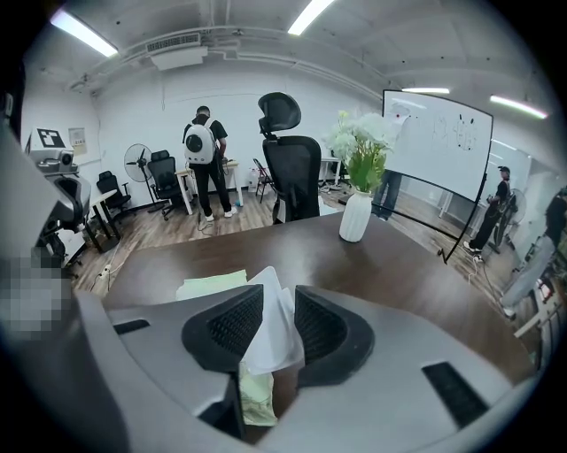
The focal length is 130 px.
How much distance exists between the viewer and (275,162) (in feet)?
2.59

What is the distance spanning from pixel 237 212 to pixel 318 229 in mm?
1973

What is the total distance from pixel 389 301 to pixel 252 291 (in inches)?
9.36

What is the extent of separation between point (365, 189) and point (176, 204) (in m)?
3.13

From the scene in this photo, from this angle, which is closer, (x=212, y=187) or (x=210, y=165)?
(x=210, y=165)

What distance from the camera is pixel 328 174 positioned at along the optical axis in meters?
3.40

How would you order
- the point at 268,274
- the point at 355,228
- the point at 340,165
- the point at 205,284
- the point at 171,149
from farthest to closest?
the point at 340,165, the point at 171,149, the point at 355,228, the point at 268,274, the point at 205,284

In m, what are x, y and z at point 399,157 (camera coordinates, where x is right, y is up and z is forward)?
(1.224, 0.674, 1.033)

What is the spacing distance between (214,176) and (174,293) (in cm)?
169.2

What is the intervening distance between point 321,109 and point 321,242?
12.367 feet

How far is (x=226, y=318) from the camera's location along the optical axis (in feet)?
0.20

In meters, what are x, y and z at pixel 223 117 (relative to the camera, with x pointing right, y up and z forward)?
(-1.162, 2.134, 2.148)

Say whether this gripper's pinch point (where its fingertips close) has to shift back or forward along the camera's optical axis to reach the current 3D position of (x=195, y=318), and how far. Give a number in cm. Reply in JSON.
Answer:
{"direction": "back", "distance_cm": 5.8}

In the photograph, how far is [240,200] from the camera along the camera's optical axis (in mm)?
2318

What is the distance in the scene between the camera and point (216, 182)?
5.333 feet

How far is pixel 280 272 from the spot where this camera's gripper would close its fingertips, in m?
0.14

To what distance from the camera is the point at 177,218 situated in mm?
1963

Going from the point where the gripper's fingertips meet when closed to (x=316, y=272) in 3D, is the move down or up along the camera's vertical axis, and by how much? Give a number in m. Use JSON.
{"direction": "down", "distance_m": 0.042}

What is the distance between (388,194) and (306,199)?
1.71m

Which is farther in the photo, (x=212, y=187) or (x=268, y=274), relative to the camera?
(x=212, y=187)

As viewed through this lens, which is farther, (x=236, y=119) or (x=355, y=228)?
(x=236, y=119)

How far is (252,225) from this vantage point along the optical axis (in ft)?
5.98

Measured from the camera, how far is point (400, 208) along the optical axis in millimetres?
2303

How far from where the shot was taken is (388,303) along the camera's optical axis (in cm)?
16.9

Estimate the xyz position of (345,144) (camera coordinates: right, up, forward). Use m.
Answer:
(0.100, 0.123, 0.180)

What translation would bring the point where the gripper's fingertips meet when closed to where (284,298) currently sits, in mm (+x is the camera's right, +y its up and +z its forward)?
(12, -65, 83)

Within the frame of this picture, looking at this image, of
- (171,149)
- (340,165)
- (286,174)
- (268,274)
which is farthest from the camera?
(340,165)
